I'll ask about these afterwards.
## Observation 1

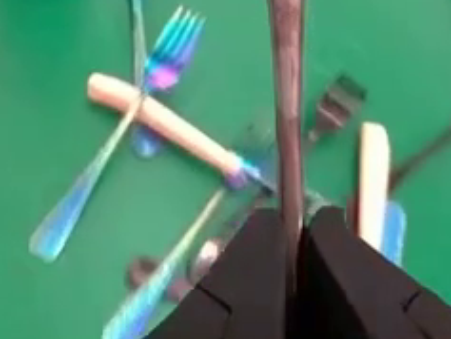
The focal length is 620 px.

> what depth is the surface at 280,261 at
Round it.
8 centimeters.
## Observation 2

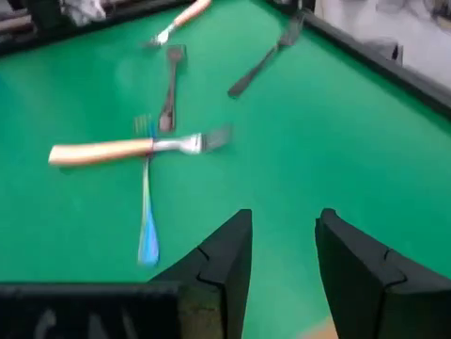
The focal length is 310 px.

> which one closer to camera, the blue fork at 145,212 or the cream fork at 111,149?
The blue fork.
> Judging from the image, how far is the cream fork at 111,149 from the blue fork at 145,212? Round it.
9 centimeters.
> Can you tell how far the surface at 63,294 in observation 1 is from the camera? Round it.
34 centimeters.
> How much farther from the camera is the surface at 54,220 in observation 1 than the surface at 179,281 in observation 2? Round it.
30 centimeters.
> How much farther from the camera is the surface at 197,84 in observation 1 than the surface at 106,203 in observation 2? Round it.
11 centimeters.
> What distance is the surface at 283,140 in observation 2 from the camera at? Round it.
35 centimeters.
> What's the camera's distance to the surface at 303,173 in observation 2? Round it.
31 centimeters.
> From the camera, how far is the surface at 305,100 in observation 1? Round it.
46 centimeters.
